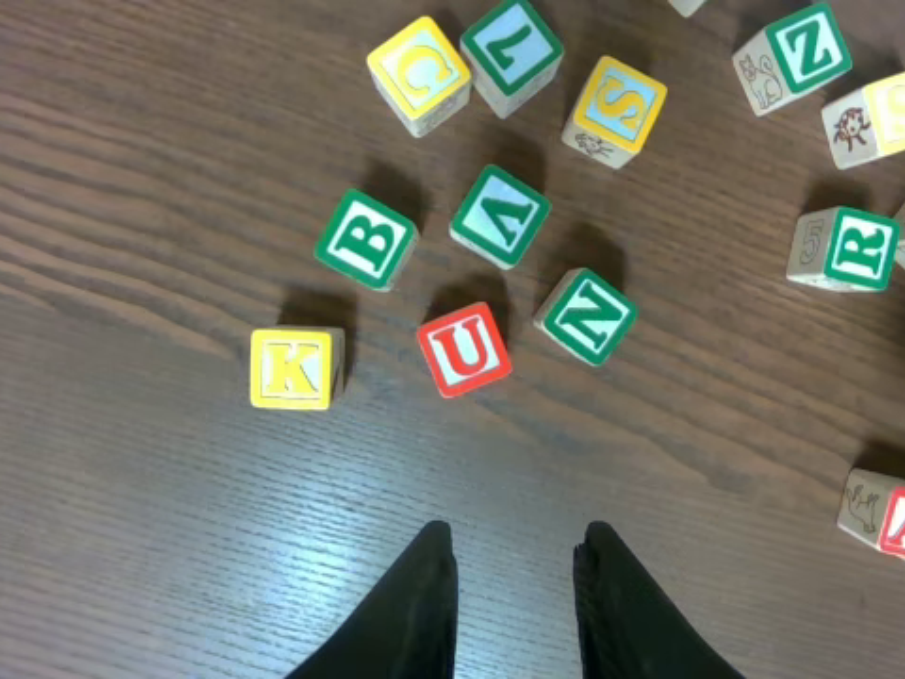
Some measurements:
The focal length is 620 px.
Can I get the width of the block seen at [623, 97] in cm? 3.0 cm
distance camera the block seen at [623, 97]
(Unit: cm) 23.9 cm
